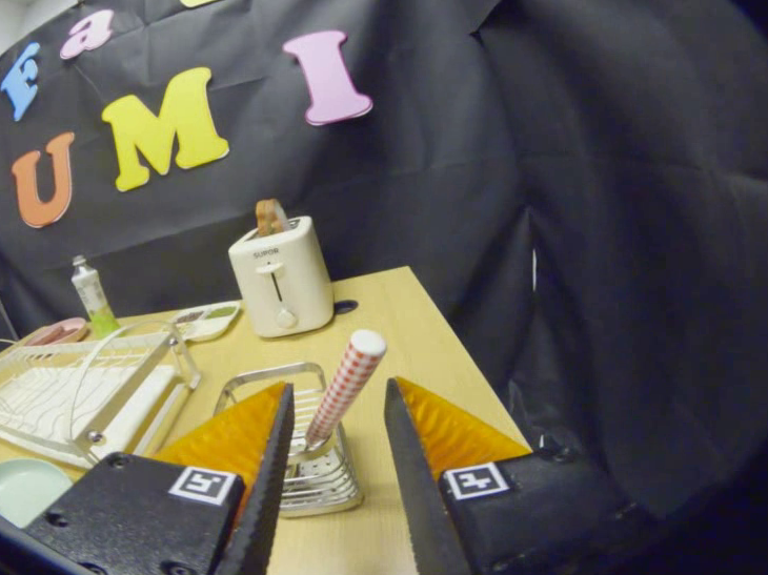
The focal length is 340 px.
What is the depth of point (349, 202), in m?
0.808
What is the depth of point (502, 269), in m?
0.831
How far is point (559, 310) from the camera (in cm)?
70.8
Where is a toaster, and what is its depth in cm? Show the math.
Position in the image: (280, 276)
Endpoints: (240, 293), (325, 267)
Size in the image = sqrt((325 - 240)^2 + (293 - 267)^2) = 89 px
True size ≈ 13.4 cm
Depth = focal length * true size / size in the image = 340 * 13.4 / 89 = 51.2 cm
